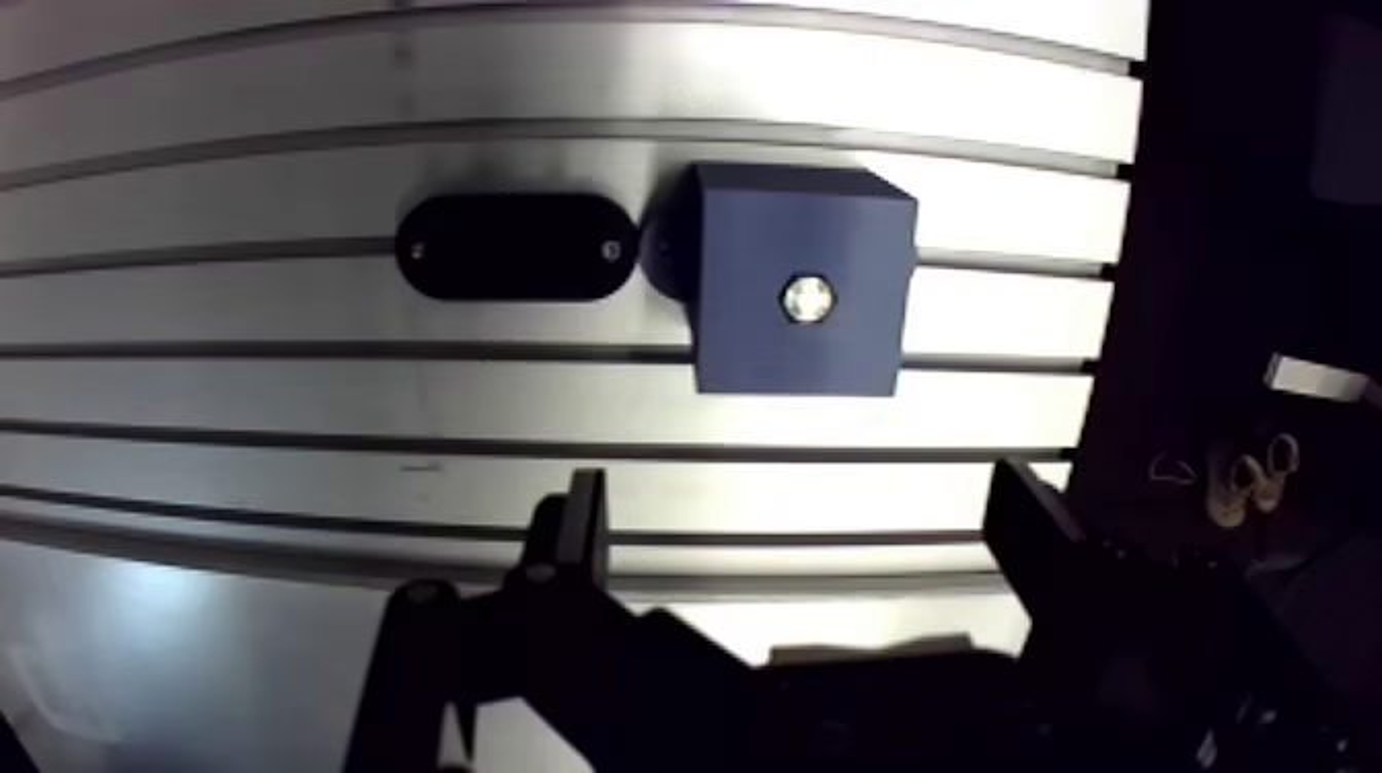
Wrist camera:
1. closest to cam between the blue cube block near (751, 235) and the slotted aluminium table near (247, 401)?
Of the blue cube block near (751, 235) and the slotted aluminium table near (247, 401), the one in front from the camera's view is the blue cube block.
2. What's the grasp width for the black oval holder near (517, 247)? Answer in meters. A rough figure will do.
The width of the black oval holder near (517, 247) is 0.05 m.
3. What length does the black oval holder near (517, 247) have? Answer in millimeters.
Lengthwise, the black oval holder near (517, 247) comes in at around 104 mm.
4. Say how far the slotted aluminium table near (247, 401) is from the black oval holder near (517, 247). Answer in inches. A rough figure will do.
The 3D distance between the slotted aluminium table near (247, 401) and the black oval holder near (517, 247) comes to 7 in.
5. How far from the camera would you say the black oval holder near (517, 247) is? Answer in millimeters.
Measured from the camera, the black oval holder near (517, 247) is 317 mm away.
